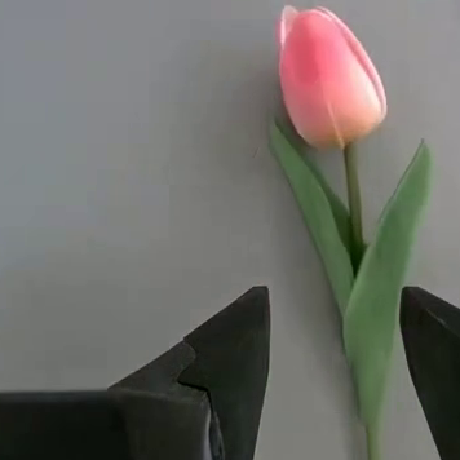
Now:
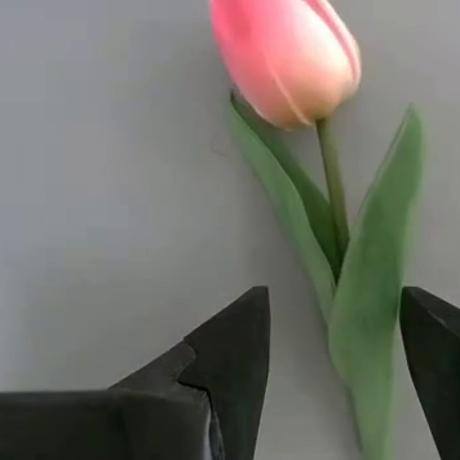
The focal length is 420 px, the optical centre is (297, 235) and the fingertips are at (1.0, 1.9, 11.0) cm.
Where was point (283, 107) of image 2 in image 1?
[332, 134]
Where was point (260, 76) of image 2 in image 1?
[319, 109]
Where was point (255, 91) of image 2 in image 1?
[305, 119]
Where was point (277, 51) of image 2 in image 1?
[336, 92]
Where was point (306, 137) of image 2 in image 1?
[332, 156]
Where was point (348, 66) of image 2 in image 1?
[379, 106]
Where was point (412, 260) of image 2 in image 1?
[413, 265]
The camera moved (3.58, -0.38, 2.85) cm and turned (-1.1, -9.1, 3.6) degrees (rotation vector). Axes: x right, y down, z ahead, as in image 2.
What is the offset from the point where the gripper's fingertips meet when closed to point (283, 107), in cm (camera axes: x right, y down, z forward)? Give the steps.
In image 1: (332, 134)
Lens distortion: small
Corrected for the turn = (332, 134) rotated by (1.1, 9.1, -3.6) degrees = (394, 119)
Shift in x = 394 - 283 = 111 px
Pixels from centre = 394 - 297 = 97 px
Depth = (focal length · move right - pixels from centre · move ahead) / shift = (420 · 3.58 - 97 · 2.85) / 111 = (1503.6 - 276.45) / 111 = 1227.15 / 111 = 11.1 cm
Right of the camera = (x - centre x) · depth / focal length = (283 - 297) · 11.1 / 420 = -0.4 cm
Down from the camera = (y - centre y) · depth / focal length = (107 - 235) · 11.1 / 420 = -3.4 cm
From the fingertips = (right, down, depth) - fingertips = (-0.4, -3.4, 11.1) - (1.0, 1.9, 11.0) = (-1.4, -5.3, 0.1) cm
Is that point where the fingertips would close? no
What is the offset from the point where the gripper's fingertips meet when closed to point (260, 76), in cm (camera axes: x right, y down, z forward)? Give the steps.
In image 1: (319, 109)
Lens distortion: small
Corrected for the turn = (319, 109) rotated by (1.1, 9.1, -3.6) degrees = (379, 94)
Shift in x = 379 - 260 = 119 px
Pixels from centre = 379 - 297 = 82 px
Depth = (focal length · move right - pixels from centre · move ahead) / shift = (420 · 3.58 - 82 · 2.85) / 119 = (1503.6 - 233.7) / 119 = 1269.9 / 119 = 10.7 cm
Right of the camera = (x - centre x) · depth / focal length = (260 - 297) · 10.7 / 420 = -0.9 cm
Down from the camera = (y - centre y) · depth / focal length = (76 - 235) · 10.7 / 420 = -4.1 cm
From the fingertips = (right, down, depth) - fingertips = (-0.9, -4.1, 10.7) - (1.0, 1.9, 11.0) = (-1.9, -6.0, -0.3) cm
Is that point where the fingertips would close? no
